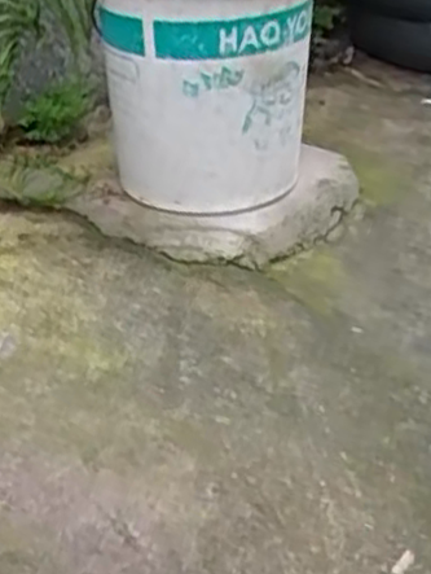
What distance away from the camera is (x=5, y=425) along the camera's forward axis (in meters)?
0.776

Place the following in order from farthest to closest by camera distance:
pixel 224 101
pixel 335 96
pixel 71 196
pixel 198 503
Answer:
pixel 335 96, pixel 71 196, pixel 224 101, pixel 198 503

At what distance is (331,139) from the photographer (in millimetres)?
1540

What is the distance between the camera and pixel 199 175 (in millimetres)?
1169

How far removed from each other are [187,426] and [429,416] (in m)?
0.264

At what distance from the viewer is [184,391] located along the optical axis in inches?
34.19

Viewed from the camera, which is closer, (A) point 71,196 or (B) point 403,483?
(B) point 403,483

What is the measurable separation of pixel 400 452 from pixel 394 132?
2.640ft

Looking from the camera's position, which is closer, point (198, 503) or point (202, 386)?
point (198, 503)

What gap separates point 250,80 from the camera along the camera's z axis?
3.573ft

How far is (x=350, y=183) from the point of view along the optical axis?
1.293 metres

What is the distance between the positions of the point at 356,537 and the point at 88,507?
0.230 meters

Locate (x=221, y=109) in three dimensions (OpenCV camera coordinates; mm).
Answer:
(7, -224, 1102)

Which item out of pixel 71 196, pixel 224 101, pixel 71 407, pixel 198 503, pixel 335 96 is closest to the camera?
pixel 198 503

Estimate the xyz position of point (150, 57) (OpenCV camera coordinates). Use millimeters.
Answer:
(-81, -284, 1079)

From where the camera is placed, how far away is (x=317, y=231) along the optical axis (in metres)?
1.232

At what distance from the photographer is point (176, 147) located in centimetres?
115.3

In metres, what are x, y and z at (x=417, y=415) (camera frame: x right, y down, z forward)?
(0.208, 0.133, 0.900)

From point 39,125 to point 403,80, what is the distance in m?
0.763

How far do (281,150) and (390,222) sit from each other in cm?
20.4

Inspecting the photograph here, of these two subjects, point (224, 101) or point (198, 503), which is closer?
point (198, 503)

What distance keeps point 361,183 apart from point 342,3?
2.023 ft

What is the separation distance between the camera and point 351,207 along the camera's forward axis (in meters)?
1.279
